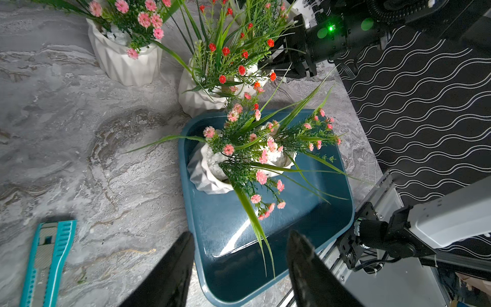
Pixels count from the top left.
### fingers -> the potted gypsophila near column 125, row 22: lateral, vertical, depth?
5.1 inches left; 4.6 inches up; 6.5 inches forward.

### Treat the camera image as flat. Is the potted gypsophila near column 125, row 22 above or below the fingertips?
Above.

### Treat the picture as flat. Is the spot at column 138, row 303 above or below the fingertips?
Below.

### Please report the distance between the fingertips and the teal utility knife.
9.5 inches.

